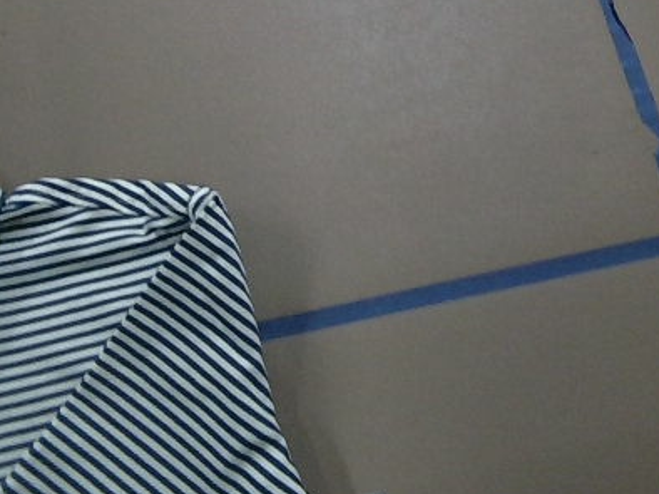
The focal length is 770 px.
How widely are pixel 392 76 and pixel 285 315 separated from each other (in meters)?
0.14

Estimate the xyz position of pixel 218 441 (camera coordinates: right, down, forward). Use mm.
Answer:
(-50, 87, 352)

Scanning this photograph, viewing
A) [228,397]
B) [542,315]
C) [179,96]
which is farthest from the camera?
[179,96]

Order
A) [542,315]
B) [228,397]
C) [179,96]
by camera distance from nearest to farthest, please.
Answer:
[228,397] → [542,315] → [179,96]

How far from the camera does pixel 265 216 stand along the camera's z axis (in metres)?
0.39

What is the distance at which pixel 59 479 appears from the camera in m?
0.35

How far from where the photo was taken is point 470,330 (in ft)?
1.25

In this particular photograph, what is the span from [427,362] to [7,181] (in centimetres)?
23.3

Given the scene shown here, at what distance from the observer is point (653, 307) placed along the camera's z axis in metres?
0.38

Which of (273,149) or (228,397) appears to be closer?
(228,397)

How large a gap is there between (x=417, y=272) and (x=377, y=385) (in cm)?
5.9

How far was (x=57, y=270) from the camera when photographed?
0.37 m

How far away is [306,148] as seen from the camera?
400mm

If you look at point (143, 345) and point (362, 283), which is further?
point (362, 283)

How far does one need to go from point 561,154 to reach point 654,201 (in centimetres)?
5.1

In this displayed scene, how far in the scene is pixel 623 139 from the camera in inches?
15.74

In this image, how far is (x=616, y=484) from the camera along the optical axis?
1.197 ft

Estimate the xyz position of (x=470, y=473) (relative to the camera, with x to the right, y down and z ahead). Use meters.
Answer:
(0.065, 0.104, 0.366)

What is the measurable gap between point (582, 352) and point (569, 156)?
9.9cm

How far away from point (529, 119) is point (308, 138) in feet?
0.38

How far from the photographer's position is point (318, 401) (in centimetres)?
37.3

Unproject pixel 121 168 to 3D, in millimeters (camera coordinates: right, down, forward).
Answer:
(-109, -41, 399)

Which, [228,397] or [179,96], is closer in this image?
[228,397]
